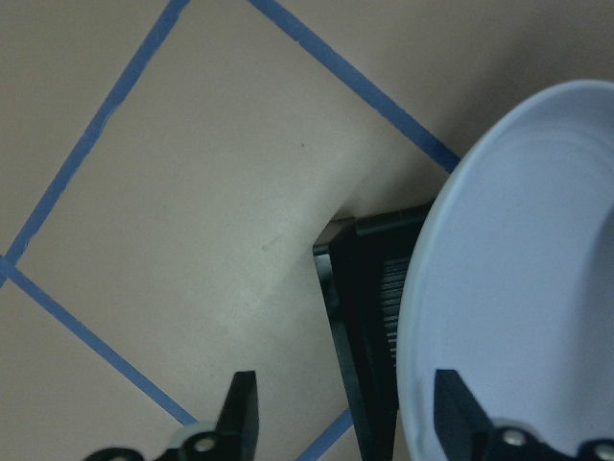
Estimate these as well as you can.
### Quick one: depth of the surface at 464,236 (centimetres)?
18.6

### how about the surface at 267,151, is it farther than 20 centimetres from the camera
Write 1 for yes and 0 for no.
1

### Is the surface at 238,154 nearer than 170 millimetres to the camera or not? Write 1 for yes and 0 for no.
0

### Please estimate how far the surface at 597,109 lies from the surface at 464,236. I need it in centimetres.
7.6

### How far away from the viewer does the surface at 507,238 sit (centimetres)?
20.0

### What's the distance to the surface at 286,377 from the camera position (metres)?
0.296

